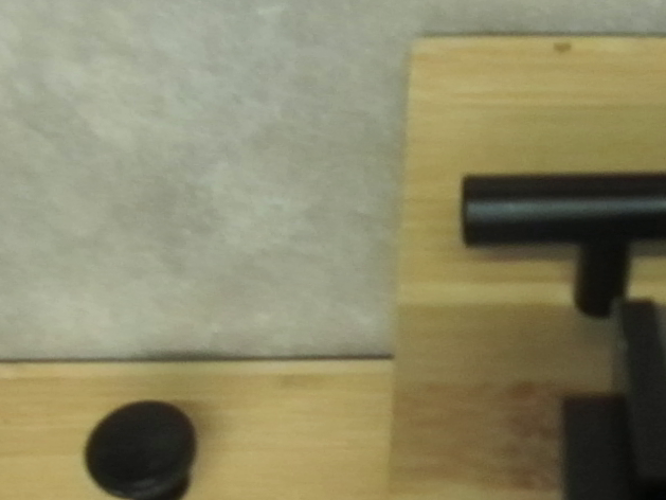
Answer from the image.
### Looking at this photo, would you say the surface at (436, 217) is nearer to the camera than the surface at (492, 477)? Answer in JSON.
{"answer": false}

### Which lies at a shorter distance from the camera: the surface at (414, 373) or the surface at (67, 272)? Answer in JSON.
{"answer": "surface at (414, 373)"}

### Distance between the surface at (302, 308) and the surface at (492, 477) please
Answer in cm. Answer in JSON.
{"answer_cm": 17.5}

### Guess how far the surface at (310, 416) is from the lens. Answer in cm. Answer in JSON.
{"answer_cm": 36.6}

